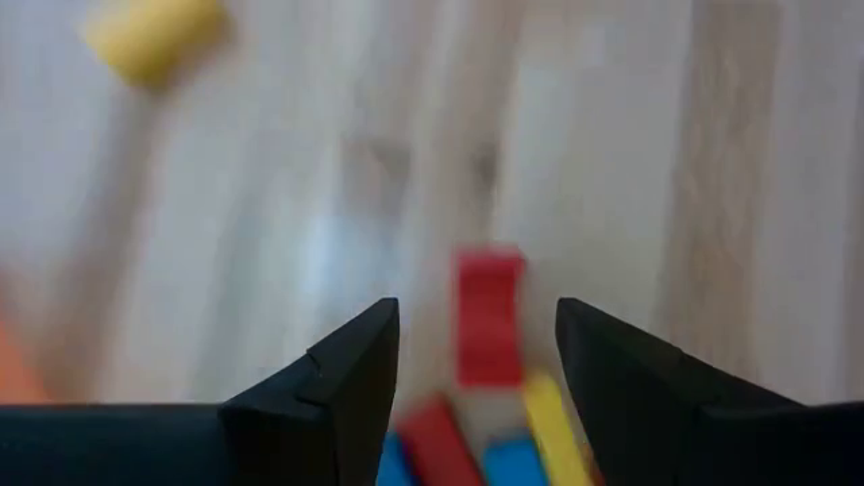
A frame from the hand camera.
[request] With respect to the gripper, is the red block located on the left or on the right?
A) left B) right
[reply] B) right
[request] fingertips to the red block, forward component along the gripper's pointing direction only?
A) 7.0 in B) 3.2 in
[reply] B) 3.2 in
